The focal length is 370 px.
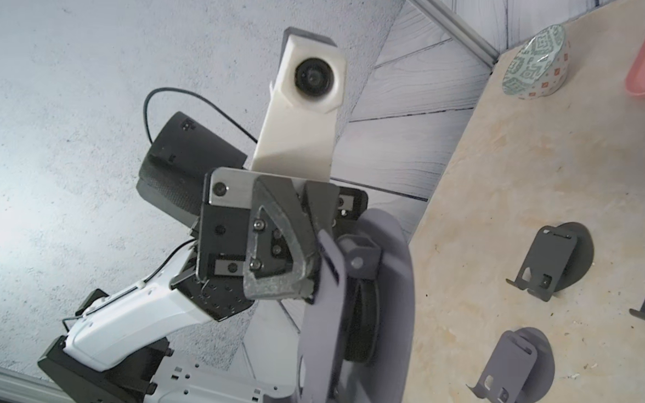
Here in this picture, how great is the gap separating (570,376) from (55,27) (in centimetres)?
89.3

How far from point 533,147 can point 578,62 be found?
13.9 cm

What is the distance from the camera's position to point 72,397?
0.458m

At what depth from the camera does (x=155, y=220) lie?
74.9cm

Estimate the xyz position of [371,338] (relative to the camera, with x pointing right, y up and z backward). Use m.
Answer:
(0.018, -0.044, -0.125)

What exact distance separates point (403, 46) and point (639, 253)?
61.8cm

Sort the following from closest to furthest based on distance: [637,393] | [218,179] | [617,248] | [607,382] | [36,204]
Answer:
1. [218,179]
2. [637,393]
3. [607,382]
4. [617,248]
5. [36,204]

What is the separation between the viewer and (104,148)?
0.727m

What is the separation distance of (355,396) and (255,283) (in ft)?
0.252

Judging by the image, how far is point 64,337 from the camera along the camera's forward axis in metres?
0.463

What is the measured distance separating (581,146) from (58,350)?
66.6cm

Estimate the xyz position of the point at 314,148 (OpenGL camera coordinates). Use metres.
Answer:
(-0.003, 0.027, -0.213)

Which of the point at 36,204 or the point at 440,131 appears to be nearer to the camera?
the point at 36,204

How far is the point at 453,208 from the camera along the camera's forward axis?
653 millimetres

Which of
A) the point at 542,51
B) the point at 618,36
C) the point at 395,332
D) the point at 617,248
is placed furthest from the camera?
the point at 542,51

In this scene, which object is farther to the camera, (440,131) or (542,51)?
(440,131)

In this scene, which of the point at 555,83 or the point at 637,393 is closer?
the point at 637,393

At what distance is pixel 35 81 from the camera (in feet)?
2.312

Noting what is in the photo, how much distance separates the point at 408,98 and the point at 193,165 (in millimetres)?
629

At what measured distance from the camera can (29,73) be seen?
0.702m

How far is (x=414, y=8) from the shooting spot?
80.0 cm

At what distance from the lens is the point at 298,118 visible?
0.208 m

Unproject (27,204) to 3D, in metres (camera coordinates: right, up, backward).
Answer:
(-0.498, -0.007, -0.713)
